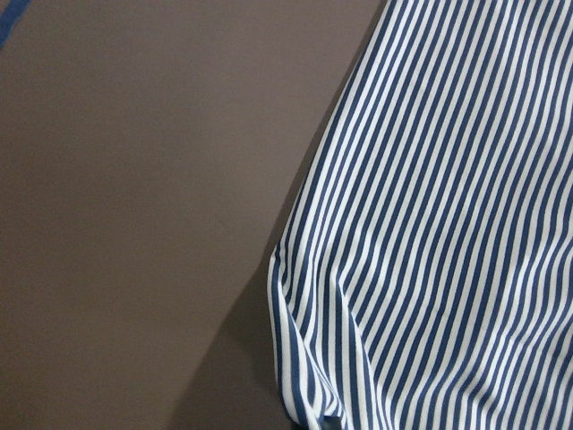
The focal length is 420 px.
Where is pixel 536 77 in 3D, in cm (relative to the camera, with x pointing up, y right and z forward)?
(8.2, 14.7, 24.4)

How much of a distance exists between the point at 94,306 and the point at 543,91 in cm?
27.7

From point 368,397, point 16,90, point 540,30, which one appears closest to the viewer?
point 368,397

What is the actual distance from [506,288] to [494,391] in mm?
55

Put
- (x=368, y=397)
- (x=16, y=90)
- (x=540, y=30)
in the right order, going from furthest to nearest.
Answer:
1. (x=540, y=30)
2. (x=16, y=90)
3. (x=368, y=397)

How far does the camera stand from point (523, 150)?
0.240 m

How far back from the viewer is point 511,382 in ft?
0.729

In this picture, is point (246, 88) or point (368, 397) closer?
point (368, 397)

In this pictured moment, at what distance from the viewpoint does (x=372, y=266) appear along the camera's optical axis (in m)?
0.218

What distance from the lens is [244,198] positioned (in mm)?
220

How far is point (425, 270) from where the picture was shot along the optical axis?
8.87 inches

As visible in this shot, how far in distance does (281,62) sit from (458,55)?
102 millimetres

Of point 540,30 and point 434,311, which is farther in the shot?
point 540,30

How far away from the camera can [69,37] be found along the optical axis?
0.223m

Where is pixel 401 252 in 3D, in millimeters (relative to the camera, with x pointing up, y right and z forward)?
(-19, 62, 225)

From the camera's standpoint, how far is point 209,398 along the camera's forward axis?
208 mm

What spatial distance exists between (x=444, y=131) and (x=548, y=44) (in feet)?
0.281

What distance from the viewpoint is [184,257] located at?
21.6 centimetres

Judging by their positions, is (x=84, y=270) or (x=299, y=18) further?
(x=299, y=18)

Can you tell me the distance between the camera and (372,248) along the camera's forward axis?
0.220 meters

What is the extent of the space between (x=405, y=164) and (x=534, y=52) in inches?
4.20

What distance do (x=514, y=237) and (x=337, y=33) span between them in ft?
0.497

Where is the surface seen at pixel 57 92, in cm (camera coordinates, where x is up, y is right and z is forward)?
(6.6, -12.1, 22.0)
